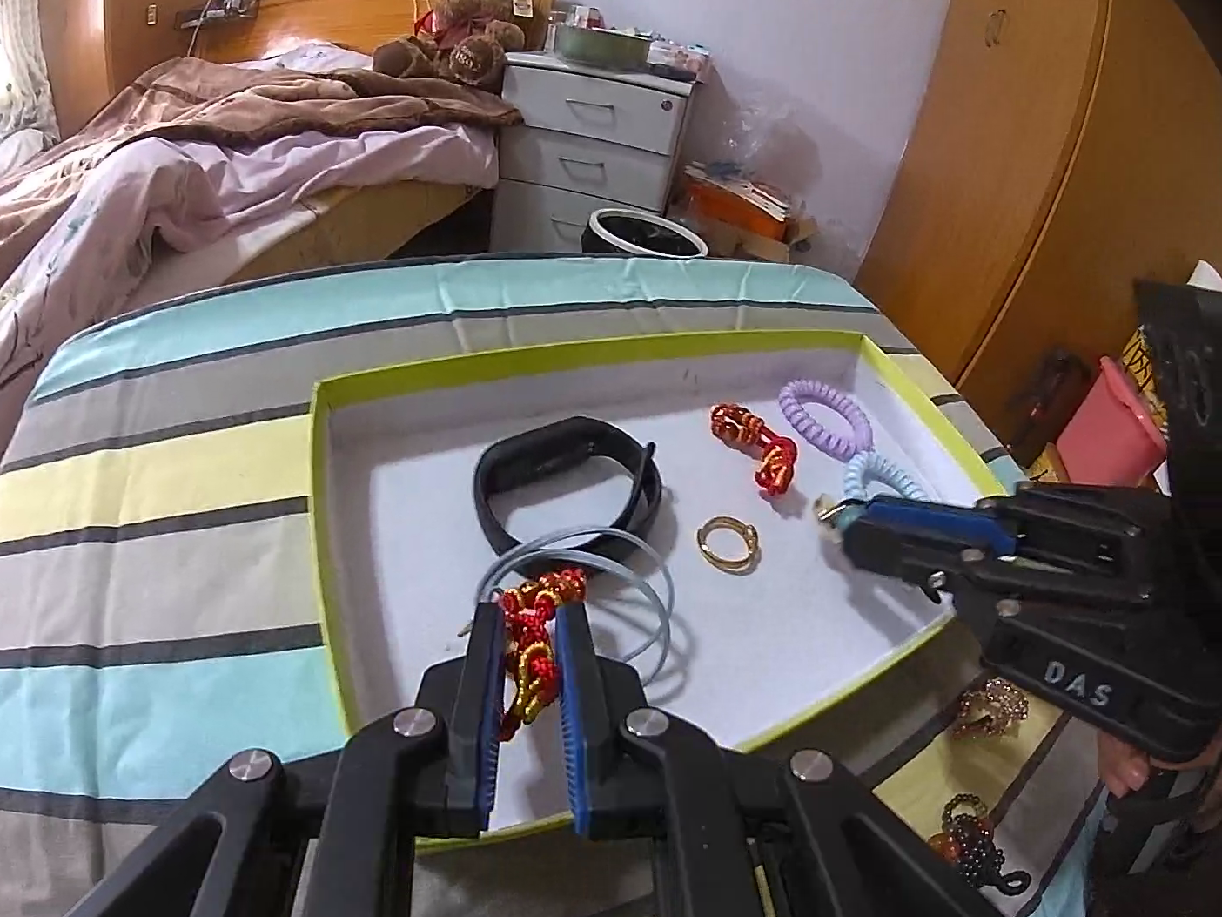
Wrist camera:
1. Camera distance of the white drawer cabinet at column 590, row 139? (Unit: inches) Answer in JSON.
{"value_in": 38.1}
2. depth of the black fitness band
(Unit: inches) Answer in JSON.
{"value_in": 7.3}
